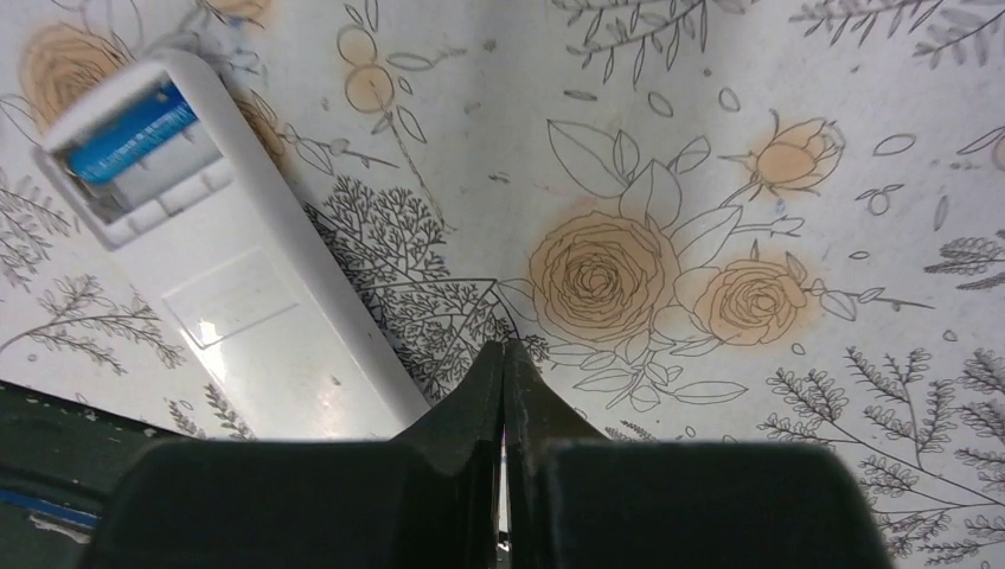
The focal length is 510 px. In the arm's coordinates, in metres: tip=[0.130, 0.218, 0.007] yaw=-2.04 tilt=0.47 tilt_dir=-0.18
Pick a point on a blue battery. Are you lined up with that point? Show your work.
Blue battery: at (158, 117)
Spot straight below the gripper: (507, 343)
Error right in the picture ≈ -0.083 m
Error up in the picture ≈ 0.067 m
Picture right, in the arm's axes = (cos(yaw), sin(yaw)) = (cos(-2.04), sin(-2.04)) = (-0.452, -0.892)
Picture up, in the arm's axes = (-sin(yaw), cos(yaw)) = (0.892, -0.452)
Move = error right × picture right + error up × picture up = -0.083 × (-0.452, -0.892) + 0.067 × (0.892, -0.452) = (0.097, 0.044) m
Goal = tip + move = (0.130, 0.218) + (0.097, 0.044) = (0.227, 0.262) m
Distance to move = √(0.097² + 0.044²) = 0.107 m
Lined up (within 0.02 m)? 0.107 ≥ 0.02, so no
